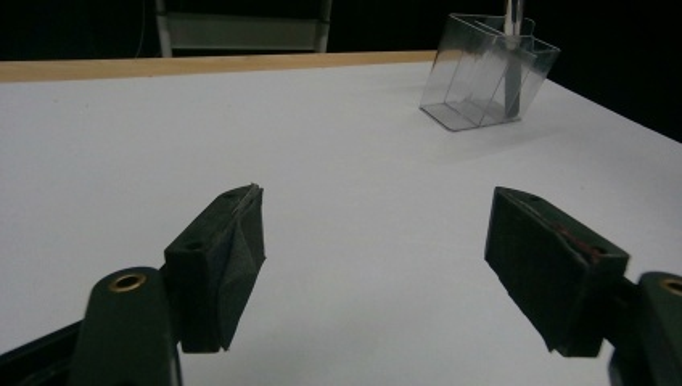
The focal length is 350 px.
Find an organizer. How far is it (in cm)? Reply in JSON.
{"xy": [486, 82], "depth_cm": 34.8}
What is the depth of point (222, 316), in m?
0.07
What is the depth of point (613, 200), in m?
0.33
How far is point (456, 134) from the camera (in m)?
0.37
